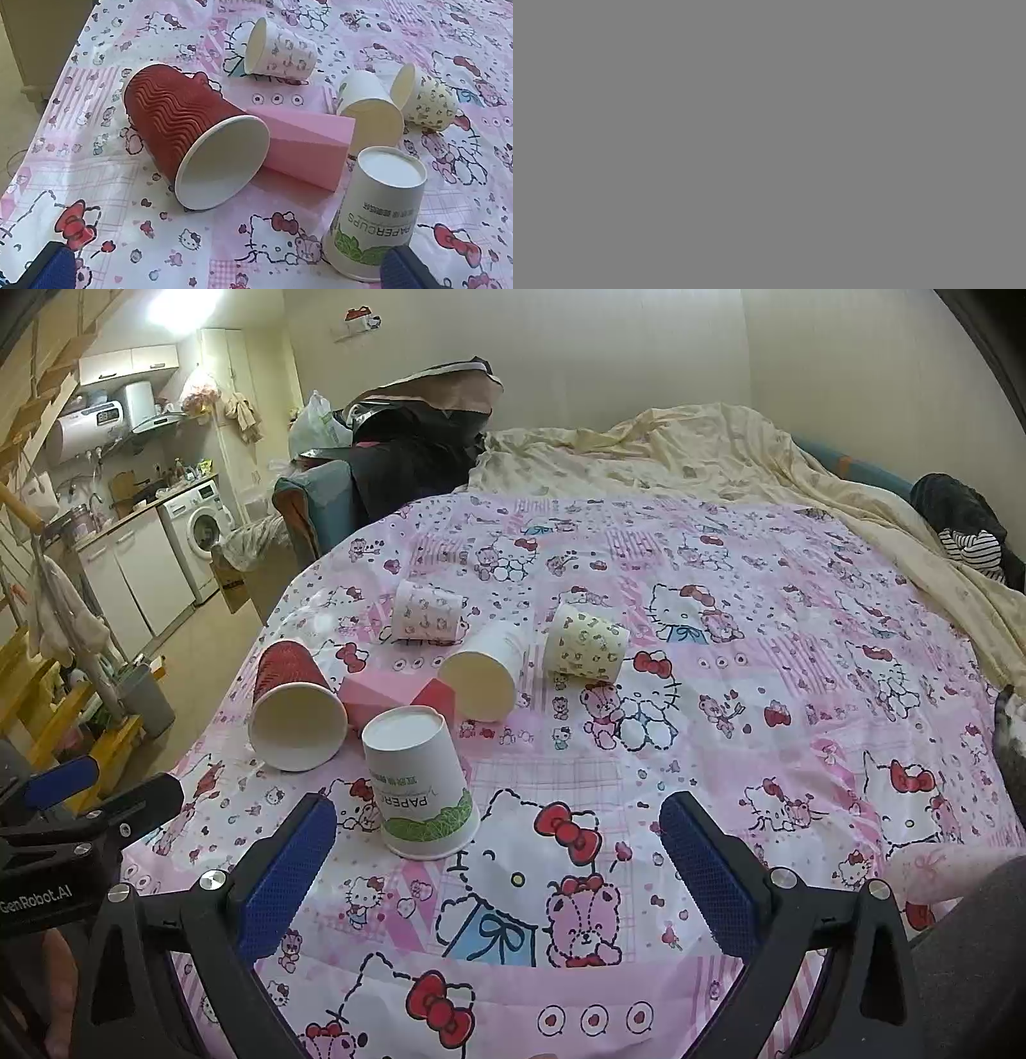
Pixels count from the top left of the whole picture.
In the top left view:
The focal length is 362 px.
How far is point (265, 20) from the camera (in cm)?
40.4
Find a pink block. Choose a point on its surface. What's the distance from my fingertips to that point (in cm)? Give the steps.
Where the fingertips would meet: pixel (226, 238), depth ≈ 13.1 cm
Pink block: pixel (310, 143), depth ≈ 29.1 cm
Forward = object depth - fingertip depth = 29.1 - 13.1 = 16.0 cm
Right of the fingertips ≈ 6.8 cm
Down from the fingertips ≈ -3.5 cm
Distance = sqrt(forward^2 + right^2 + down^2) = sqrt(16.0^2 + 6.8^2 + (-3.5)^2) = 17.7 cm
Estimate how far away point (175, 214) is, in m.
0.281
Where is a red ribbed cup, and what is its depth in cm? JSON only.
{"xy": [193, 134], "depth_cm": 24.8}
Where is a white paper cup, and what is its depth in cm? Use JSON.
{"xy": [377, 213], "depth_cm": 22.6}
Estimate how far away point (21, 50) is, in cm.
89.0
